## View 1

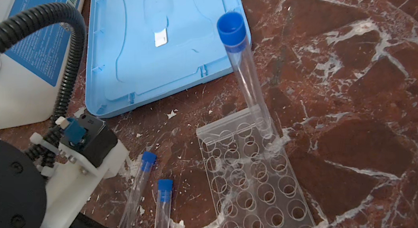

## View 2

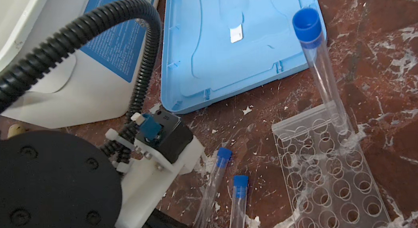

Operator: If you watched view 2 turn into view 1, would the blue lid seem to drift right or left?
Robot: left
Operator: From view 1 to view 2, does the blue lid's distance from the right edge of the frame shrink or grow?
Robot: shrink
